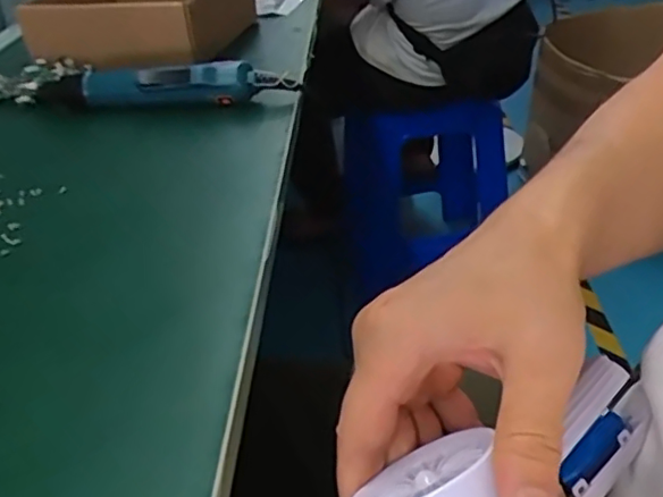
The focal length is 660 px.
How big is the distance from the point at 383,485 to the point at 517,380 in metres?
0.07

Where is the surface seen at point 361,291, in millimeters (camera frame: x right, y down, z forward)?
(68, 96, 1484)

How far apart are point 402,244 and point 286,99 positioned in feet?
3.16

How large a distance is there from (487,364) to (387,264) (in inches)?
49.91

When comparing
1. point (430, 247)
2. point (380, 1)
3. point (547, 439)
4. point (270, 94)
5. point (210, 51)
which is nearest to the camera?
point (547, 439)

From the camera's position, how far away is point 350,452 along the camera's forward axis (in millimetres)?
256

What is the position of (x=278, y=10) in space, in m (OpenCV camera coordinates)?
(-0.070, -0.315, 0.871)

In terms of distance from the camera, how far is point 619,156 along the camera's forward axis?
1.043 feet

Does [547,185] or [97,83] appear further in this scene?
[97,83]

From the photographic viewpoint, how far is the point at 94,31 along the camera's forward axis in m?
0.67

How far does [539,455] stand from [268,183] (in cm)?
52.1

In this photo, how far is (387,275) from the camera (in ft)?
4.98

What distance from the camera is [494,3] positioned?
115.6 centimetres

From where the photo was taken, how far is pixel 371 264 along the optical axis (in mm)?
1465

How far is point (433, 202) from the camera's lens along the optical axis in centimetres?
186.4

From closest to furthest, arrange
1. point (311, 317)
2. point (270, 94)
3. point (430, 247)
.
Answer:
1. point (270, 94)
2. point (311, 317)
3. point (430, 247)

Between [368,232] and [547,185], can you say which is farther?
[368,232]

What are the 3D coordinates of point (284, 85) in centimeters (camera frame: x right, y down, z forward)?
(-4.2, -14.4, 58.3)

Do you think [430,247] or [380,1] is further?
[430,247]

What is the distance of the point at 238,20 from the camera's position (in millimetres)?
785

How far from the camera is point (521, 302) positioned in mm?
242

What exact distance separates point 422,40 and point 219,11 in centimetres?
53.5

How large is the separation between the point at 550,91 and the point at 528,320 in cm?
170.8
